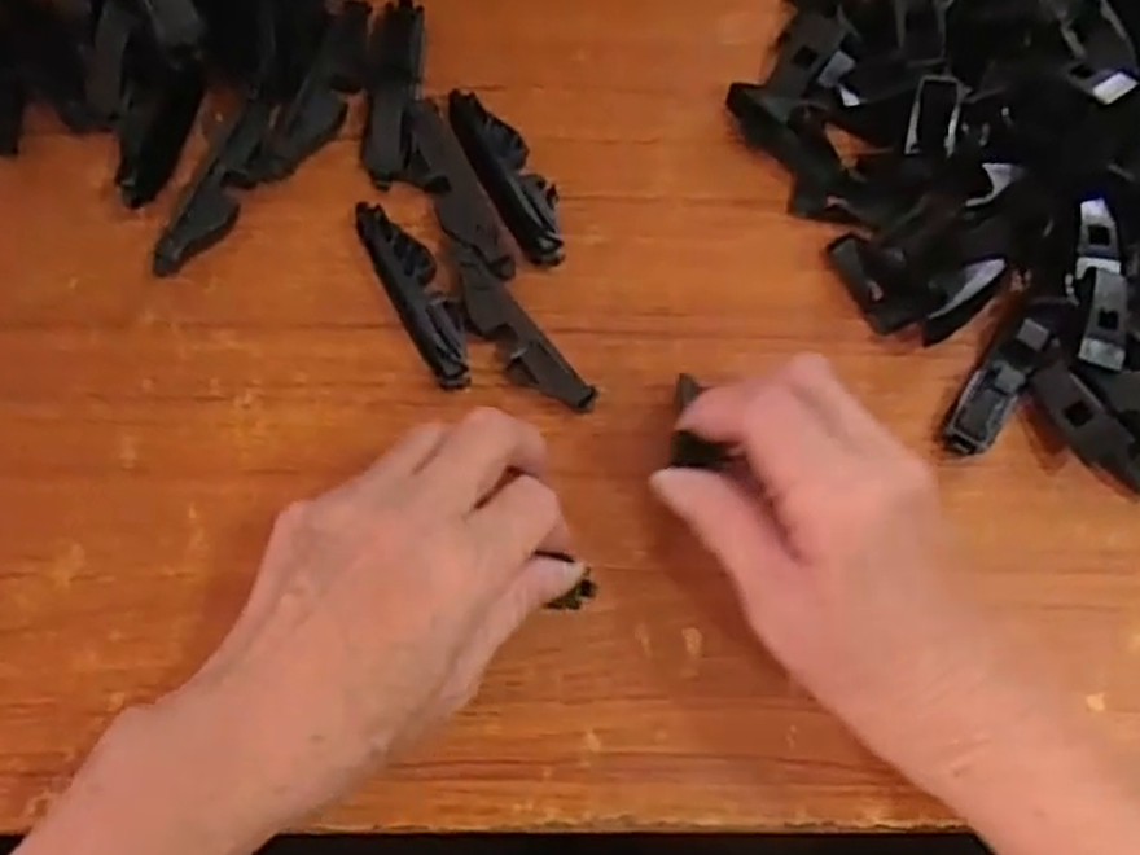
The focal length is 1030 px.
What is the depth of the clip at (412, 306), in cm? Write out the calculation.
Edge pixels: (372, 204), (464, 387)
Actual span ≈ 7.8 cm
Span in pixels = √((464 − 372)² + (387 − 204)²) = 205 px
Distance from the camera = focal length × actual span ÷ span in pixels = 1030 × 7.8 ÷ 205 = 39.2 cm
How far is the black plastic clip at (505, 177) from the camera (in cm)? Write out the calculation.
Edge pixels: (456, 89), (557, 264)
Actual span ≈ 8.1 cm
Span in pixels = √((557 − 456)² + (264 − 89)²) = 202 px
Distance from the camera = focal length × actual span ÷ span in pixels = 1030 × 8.1 ÷ 202 = 41.3 cm
